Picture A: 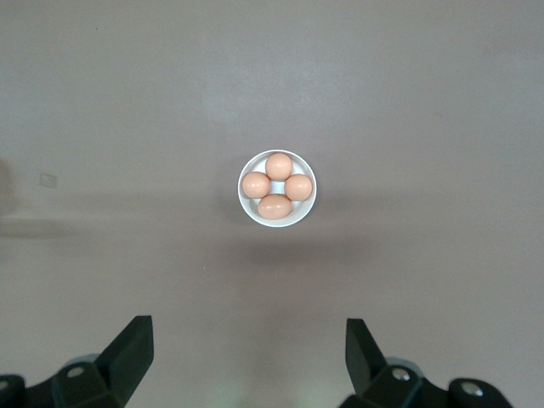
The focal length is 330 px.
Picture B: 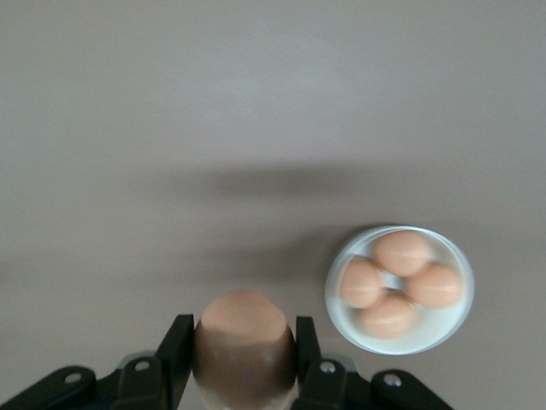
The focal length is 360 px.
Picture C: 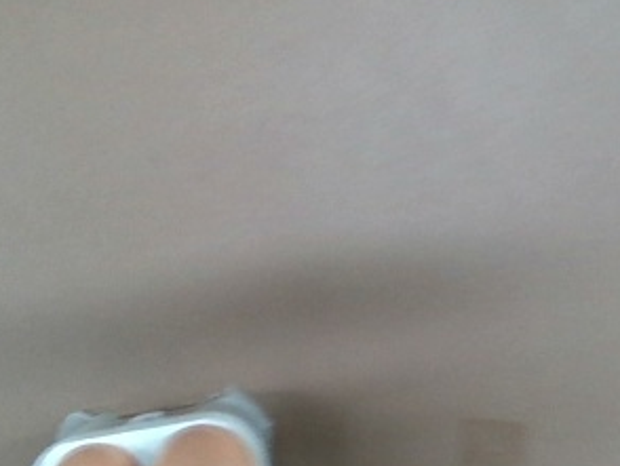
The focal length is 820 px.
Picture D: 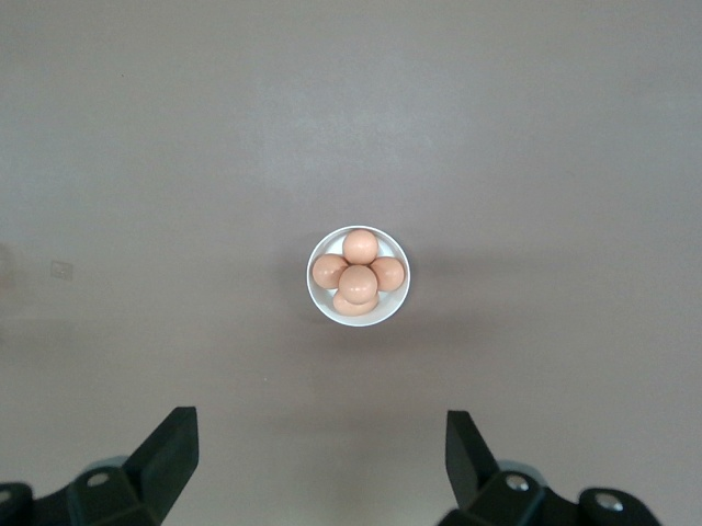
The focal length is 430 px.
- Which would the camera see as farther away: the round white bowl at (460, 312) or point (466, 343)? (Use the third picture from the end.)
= point (466, 343)
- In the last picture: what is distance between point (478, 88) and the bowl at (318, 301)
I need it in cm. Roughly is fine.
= 31
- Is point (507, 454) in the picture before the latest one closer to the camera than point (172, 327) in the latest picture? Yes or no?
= Yes.
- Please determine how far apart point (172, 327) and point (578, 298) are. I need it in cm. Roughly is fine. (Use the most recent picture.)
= 53
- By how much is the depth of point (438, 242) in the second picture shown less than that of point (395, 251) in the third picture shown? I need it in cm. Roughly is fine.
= 5
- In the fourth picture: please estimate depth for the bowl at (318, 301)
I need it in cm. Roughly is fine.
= 51
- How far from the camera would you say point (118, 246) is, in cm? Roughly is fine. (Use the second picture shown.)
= 36
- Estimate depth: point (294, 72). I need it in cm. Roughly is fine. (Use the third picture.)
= 37
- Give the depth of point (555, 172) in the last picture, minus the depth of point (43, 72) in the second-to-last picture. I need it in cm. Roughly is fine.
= 13
